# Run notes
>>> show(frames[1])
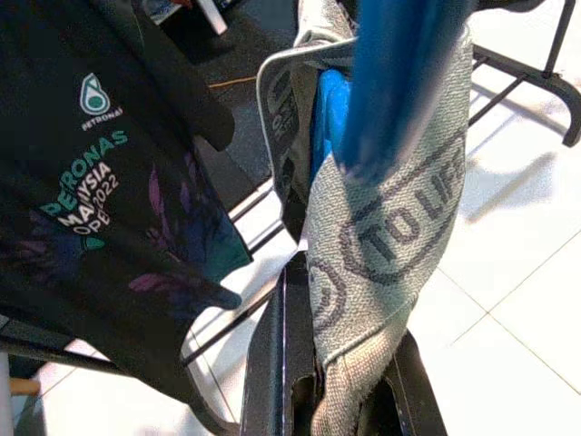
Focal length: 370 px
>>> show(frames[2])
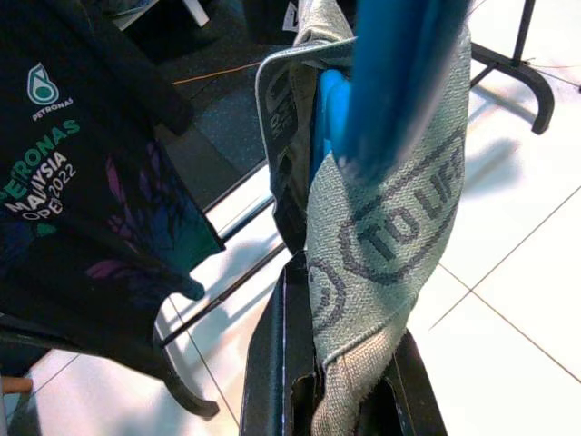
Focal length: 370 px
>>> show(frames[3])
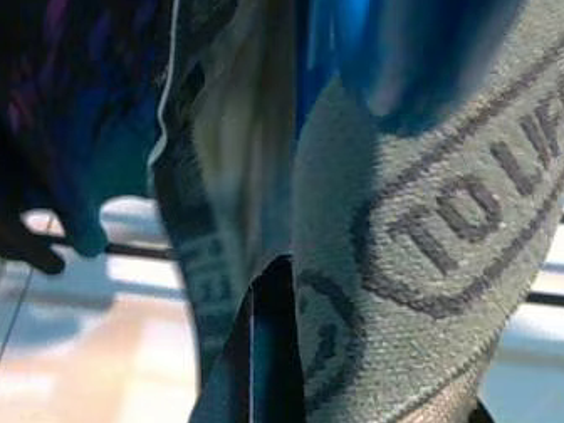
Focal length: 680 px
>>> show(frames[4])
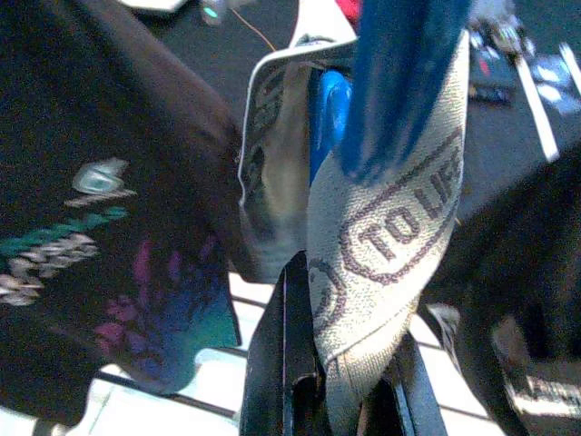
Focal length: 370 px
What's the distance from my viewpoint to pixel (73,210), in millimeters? 329mm.
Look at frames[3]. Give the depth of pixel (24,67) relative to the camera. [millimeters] 552mm.
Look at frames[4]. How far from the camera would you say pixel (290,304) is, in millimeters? 75mm.
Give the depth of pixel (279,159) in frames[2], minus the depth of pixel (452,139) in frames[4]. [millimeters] 52mm.
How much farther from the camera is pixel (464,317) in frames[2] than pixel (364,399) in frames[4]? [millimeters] 682mm.
